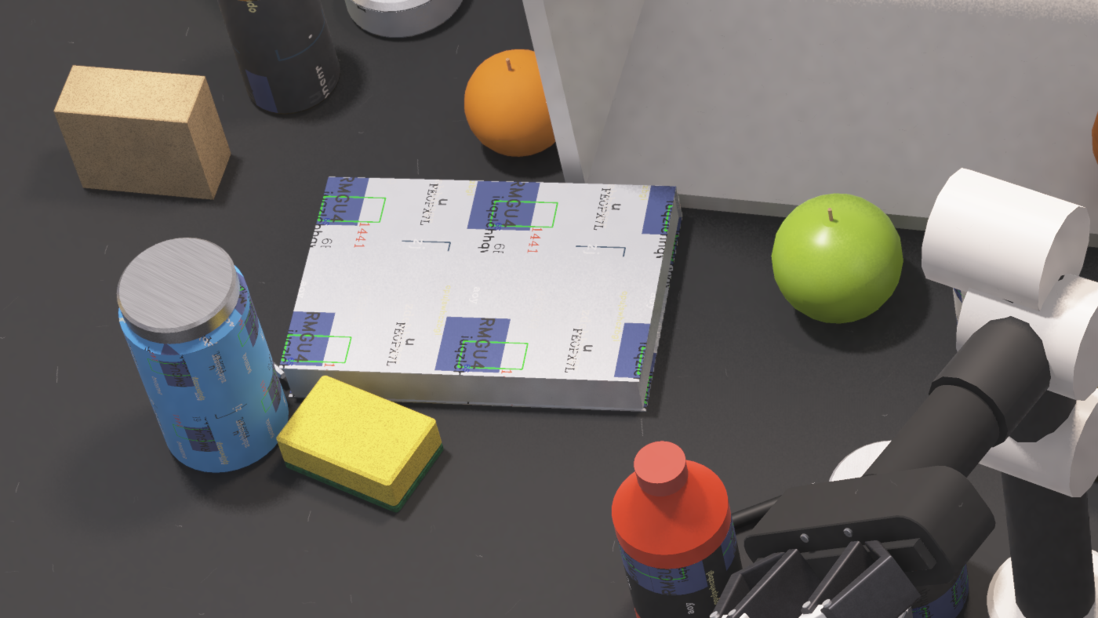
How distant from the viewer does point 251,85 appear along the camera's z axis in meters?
2.646

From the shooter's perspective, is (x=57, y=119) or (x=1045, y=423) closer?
(x=1045, y=423)

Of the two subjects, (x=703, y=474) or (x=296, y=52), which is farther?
(x=296, y=52)

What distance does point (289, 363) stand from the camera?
2.481 meters

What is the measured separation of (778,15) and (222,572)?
0.548 m

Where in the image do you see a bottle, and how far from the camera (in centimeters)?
(674, 534), 225.4 centimeters

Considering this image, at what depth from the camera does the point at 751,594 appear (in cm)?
191.6

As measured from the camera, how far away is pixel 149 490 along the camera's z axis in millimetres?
2475

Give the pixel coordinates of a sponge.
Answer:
(360,443)

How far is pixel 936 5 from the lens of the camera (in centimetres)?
261.0

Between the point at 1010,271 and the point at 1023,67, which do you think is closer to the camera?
the point at 1010,271

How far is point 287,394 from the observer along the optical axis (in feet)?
8.222

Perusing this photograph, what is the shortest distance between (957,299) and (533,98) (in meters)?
0.335

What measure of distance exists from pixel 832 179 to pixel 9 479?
56.5cm

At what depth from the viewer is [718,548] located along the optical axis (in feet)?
7.456

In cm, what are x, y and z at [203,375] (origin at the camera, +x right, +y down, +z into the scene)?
(-21.2, 4.1, 239.1)

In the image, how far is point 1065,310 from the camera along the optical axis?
1.978 meters

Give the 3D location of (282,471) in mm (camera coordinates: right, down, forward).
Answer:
(-169, 103, 2467)

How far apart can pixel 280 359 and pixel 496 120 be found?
212 mm
